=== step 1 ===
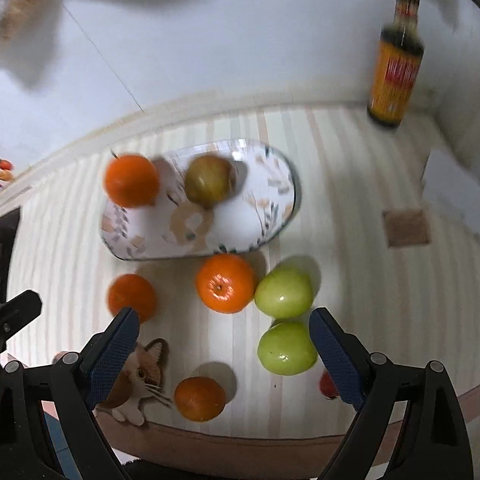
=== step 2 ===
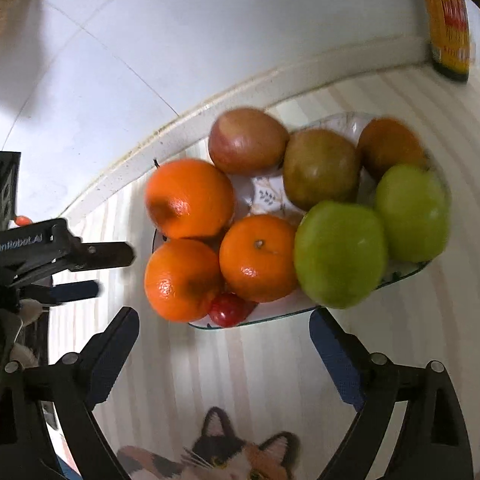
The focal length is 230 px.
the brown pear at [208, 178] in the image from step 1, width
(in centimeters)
6.1 cm.

